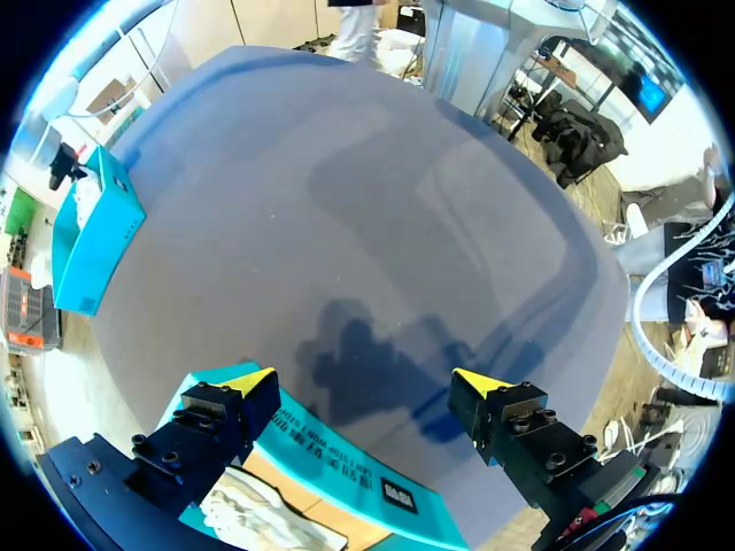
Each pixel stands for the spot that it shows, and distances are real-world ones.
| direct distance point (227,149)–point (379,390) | 51.8 cm. |
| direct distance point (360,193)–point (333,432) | 35.2 cm. |
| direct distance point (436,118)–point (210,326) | 56.7 cm. |
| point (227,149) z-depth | 38.5 cm. |
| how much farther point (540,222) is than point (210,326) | 5.1 cm. |
